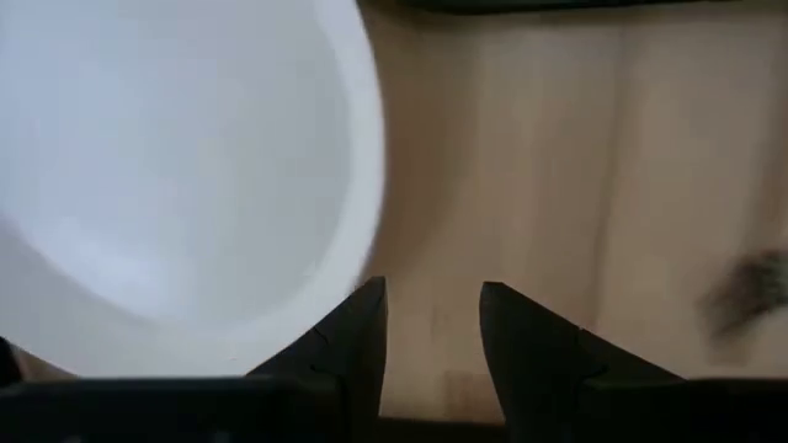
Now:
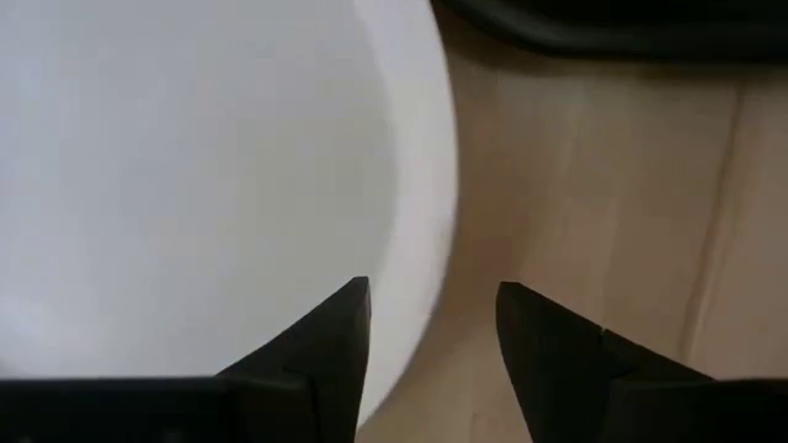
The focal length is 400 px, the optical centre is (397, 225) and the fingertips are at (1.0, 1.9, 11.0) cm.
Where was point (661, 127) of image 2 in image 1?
[561, 66]
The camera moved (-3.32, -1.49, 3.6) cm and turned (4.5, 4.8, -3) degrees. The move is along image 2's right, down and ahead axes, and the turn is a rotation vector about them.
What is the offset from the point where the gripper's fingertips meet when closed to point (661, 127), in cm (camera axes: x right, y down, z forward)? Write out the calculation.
Match in image 1: (561, 66)
Lens distortion: small
With the camera's turn undone = (561, 66) rotated by (-4.5, -4.8, 3) degrees = (526, 113)
Disparity in x = 526 − 661 = -135 px
Pixels from centre = 526 − 397 = 129 px
Depth = (focal length × move right − pixels from centre × move ahead) / disparity = (400 × (-3.32) − 129 × 3.6) / (-135) = (-1328 − 464.4) / (-135) = -1792.4 / (-135) = 13.3 cm
Right of the camera = (x − centre x) × depth / focal length = (661 − 397) × 13.3 / 400 = 8.8 cm
Down from the camera = (y − centre y) × depth / focal length = (127 − 225) × 13.3 / 400 = -3.3 cm
Offset = (right, down, depth) − fingertips = (8.8, -3.3, 13.3) − (1.0, 1.9, 11.0) = (7.8, -5.2, 2.3) cm
Is that point where the fingertips would close? no
